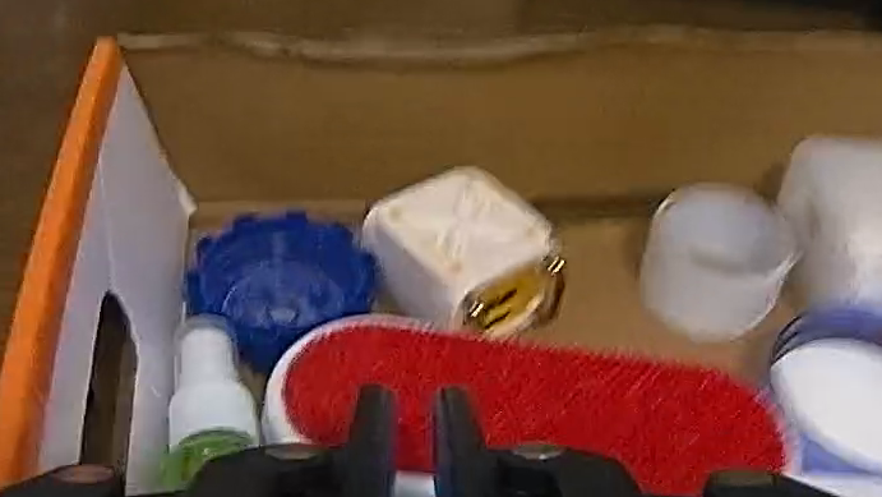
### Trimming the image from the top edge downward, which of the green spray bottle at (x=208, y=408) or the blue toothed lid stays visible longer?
The green spray bottle.

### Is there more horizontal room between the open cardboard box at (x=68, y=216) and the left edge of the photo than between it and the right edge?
No.

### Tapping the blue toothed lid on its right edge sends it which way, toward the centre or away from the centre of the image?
Away from the centre.

